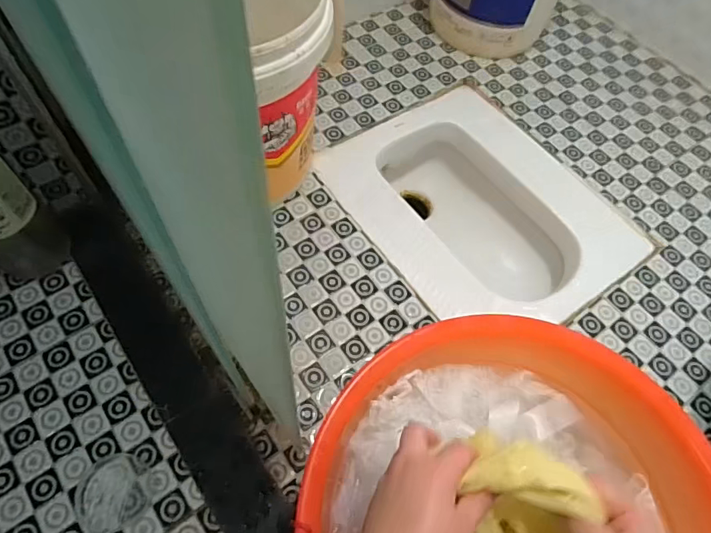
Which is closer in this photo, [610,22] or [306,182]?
[306,182]

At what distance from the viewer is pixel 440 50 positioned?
1064 mm

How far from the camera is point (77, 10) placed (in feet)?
1.454

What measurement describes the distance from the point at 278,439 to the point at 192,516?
0.134 m

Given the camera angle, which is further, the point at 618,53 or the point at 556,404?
the point at 618,53

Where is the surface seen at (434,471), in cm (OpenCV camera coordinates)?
(6.1, 15.9, 37.1)

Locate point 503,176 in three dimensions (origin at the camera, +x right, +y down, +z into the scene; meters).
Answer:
(0.291, -0.178, 0.941)

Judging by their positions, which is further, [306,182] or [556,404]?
[306,182]

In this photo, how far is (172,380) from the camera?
65.9 centimetres

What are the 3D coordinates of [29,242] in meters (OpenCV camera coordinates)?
(-0.491, -0.037, 0.720)

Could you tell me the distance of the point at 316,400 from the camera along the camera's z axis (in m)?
0.671

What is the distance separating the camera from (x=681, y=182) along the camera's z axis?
91.2 centimetres

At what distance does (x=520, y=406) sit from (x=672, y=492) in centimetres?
18.8

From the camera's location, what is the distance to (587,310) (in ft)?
2.559

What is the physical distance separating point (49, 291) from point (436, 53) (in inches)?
35.05

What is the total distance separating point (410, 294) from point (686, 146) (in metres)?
0.664

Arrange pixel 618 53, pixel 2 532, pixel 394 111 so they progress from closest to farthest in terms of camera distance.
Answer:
pixel 2 532
pixel 394 111
pixel 618 53

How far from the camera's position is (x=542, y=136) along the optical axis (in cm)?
95.8

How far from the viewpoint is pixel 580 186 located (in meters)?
0.897

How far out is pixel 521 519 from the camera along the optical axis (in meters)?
0.400

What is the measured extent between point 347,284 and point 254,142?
25.9 cm

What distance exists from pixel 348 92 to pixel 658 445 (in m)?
0.796

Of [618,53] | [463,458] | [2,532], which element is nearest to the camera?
[463,458]
